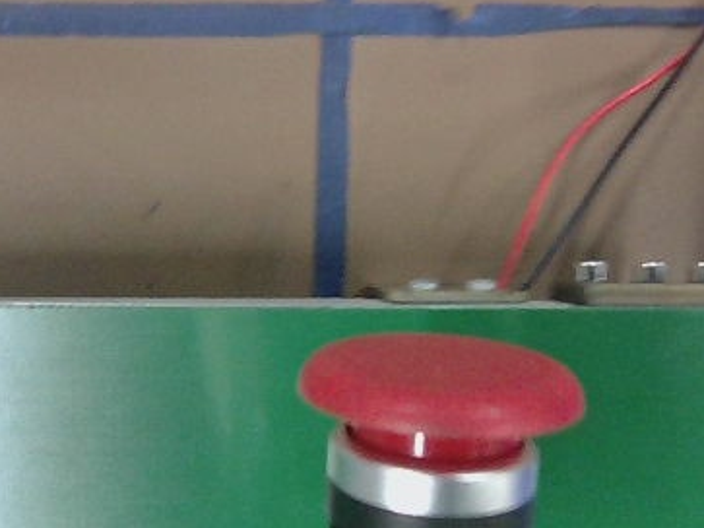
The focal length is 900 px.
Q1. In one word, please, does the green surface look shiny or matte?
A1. Shiny

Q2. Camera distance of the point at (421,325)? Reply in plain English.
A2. The point at (421,325) sits about 214 millimetres away.

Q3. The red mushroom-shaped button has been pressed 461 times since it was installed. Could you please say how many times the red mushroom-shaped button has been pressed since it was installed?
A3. 461 times

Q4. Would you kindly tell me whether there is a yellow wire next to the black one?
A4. No, the wire next to the black one is red.

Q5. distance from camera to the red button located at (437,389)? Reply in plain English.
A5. 131 millimetres or so.

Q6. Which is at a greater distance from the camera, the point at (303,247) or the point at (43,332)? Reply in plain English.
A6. It would be the point at (303,247).

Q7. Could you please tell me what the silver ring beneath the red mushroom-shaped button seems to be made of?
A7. Shiny metal

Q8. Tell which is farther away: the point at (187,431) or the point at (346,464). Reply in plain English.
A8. The point at (187,431), I'd say.

